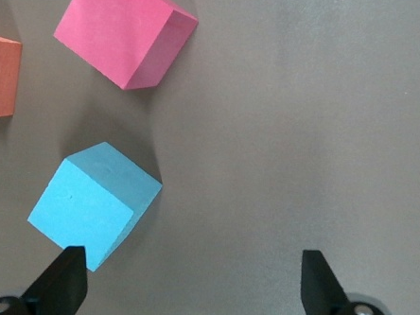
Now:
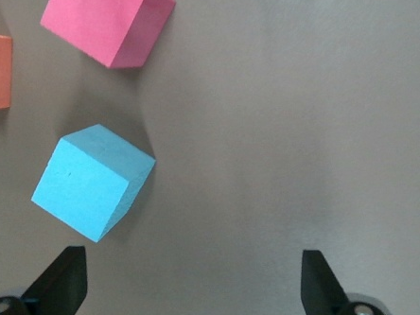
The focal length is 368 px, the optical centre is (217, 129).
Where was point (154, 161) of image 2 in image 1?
[161, 186]
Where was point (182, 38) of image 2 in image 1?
[201, 60]
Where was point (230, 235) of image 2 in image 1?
[234, 270]
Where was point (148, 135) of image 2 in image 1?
[156, 158]
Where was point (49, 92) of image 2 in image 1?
[56, 103]
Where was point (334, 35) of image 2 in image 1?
[364, 71]
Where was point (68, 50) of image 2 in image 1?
[80, 62]
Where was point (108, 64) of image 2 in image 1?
[122, 85]
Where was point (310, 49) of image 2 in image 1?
[337, 84]
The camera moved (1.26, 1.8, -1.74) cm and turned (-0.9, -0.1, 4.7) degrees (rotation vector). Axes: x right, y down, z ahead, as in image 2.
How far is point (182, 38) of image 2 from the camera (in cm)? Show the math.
Match in image 1: (201, 60)
Lens distortion: small
Corrected for the turn = (201, 60) rotated by (0.9, 0.1, -4.7) degrees = (196, 56)
Disparity in y = 56 - 38 = 18 px
Pixels from centre = 56 - 129 = -73 px
Depth = (focal length * move down - pixels from centre * move ahead) / disparity = (368 * 1.8 - (-73) * (-1.74)) / 18 = (662.4 - 127.02) / 18 = 535.38 / 18 = 29.7 cm
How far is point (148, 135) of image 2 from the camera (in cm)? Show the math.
Match in image 1: (156, 158)
Lens distortion: small
Corrected for the turn = (156, 158) rotated by (0.9, 0.1, -4.7) degrees = (159, 157)
Disparity in y = 157 - 135 = 22 px
Pixels from centre = 157 - 129 = 28 px
Depth = (focal length * move down - pixels from centre * move ahead) / disparity = (368 * 1.8 - 28 * (-1.74)) / 22 = (662.4 - (-48.72)) / 22 = 711.12 / 22 = 32.3 cm
